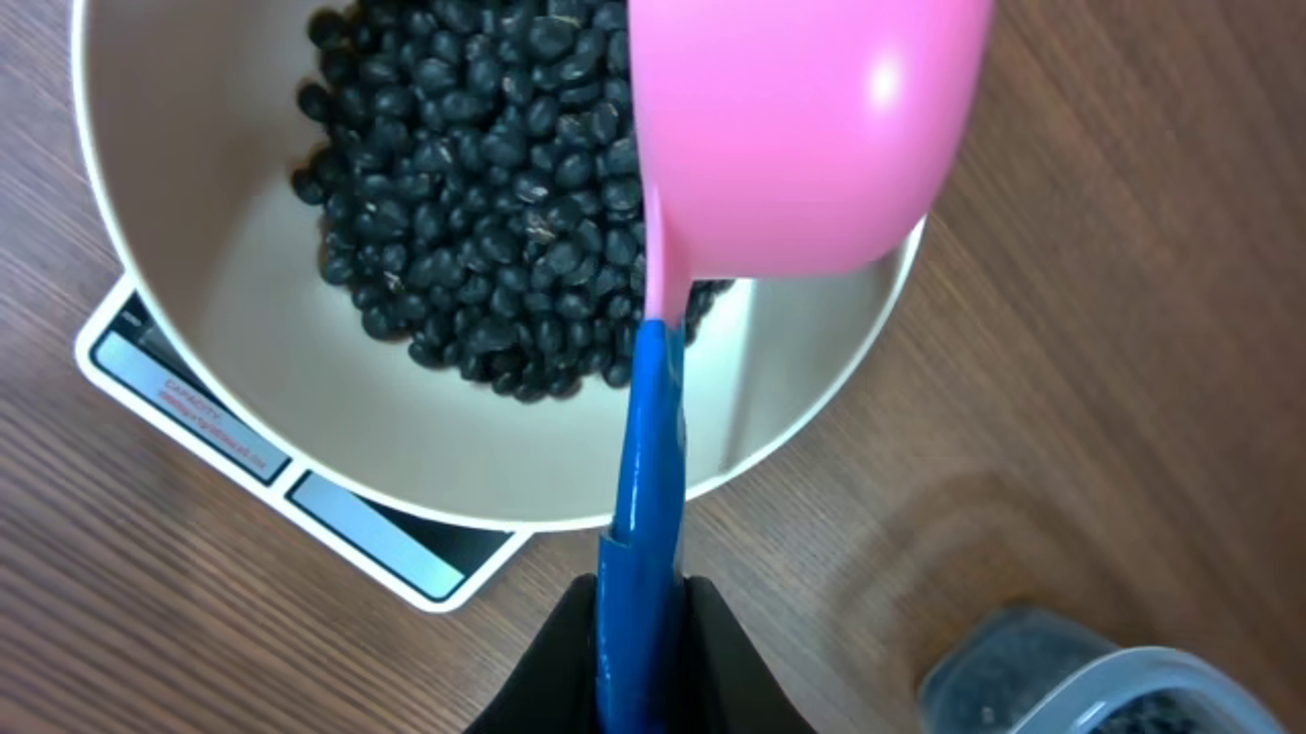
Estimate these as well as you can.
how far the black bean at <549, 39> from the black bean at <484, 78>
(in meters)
approximately 0.020 meters
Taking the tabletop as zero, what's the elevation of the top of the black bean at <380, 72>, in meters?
approximately 0.056 meters
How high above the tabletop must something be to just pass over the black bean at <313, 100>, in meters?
approximately 0.051 meters
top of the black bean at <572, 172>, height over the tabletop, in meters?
approximately 0.065 meters
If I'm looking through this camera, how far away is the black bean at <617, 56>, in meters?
approximately 0.172 meters
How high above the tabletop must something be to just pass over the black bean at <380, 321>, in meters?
approximately 0.055 meters
